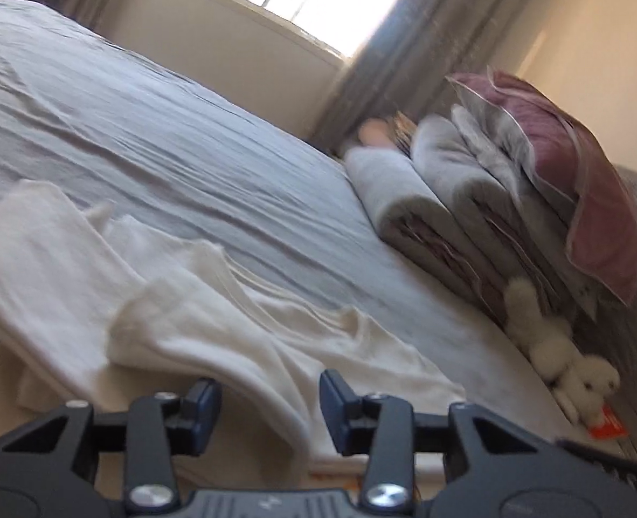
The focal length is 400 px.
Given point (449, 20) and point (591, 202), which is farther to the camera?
point (449, 20)

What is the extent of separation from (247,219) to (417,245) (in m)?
0.426

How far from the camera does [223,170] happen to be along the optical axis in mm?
526

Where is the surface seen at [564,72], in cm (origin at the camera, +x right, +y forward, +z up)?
(122.4, 154.3, 91.4)

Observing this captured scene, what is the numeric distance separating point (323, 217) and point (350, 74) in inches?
70.23

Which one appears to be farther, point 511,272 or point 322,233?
point 511,272

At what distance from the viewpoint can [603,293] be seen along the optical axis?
766 millimetres

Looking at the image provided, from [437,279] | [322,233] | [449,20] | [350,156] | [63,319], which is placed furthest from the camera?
[449,20]

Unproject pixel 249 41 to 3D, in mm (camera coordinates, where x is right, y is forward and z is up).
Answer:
(-366, 2100, 1284)

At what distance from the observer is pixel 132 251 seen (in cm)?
22.6

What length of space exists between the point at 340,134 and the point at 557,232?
1746 mm

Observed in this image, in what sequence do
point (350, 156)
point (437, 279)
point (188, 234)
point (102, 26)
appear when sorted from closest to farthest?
point (188, 234), point (437, 279), point (350, 156), point (102, 26)

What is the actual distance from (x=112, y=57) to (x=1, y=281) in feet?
3.421

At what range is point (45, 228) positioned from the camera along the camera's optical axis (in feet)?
0.502

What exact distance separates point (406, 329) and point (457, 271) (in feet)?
1.285

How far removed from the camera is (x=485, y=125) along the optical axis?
0.914 metres

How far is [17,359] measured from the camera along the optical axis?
0.119m

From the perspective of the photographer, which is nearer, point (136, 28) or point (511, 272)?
point (511, 272)

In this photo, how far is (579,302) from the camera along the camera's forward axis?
0.774m

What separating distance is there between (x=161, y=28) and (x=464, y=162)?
199.9 centimetres

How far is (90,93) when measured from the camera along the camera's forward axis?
503 mm

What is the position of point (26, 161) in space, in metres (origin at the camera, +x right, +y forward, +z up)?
(-0.227, 0.250, 0.082)

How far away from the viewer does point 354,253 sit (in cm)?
56.0
